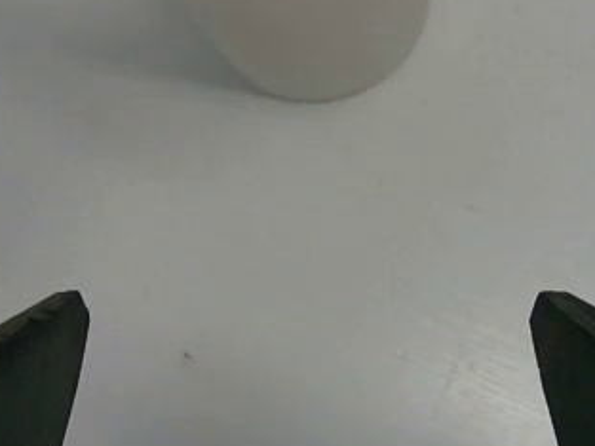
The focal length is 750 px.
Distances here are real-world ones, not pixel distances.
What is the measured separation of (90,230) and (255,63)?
0.168 metres

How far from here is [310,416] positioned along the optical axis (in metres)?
0.460

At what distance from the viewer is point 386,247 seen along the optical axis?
478mm

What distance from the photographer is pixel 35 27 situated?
0.579 metres

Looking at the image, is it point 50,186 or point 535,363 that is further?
point 50,186

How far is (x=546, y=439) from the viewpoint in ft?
1.410

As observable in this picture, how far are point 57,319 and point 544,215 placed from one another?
383 mm

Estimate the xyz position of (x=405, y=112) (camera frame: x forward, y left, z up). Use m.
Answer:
(0.500, -0.073, 0.074)

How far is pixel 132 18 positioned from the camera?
1.850 ft

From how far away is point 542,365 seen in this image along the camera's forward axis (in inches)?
5.64

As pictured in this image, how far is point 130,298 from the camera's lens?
503mm

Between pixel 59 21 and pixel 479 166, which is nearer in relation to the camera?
pixel 479 166

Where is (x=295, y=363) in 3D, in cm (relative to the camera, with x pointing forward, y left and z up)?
(47.0, 0.1, -8.7)

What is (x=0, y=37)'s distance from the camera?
0.583 metres

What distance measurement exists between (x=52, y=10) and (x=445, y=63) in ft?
1.011

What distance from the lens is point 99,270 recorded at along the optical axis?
0.513 metres

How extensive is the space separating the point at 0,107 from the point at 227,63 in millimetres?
177

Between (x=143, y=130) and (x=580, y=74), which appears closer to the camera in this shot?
(x=580, y=74)

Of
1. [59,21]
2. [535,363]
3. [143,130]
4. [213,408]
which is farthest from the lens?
[59,21]

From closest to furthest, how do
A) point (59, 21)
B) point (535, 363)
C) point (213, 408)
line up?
point (535, 363) < point (213, 408) < point (59, 21)

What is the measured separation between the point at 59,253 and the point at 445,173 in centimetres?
26.9

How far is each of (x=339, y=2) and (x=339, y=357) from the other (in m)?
0.214

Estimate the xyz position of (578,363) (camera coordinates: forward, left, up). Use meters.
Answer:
(0.122, -0.046, -0.023)
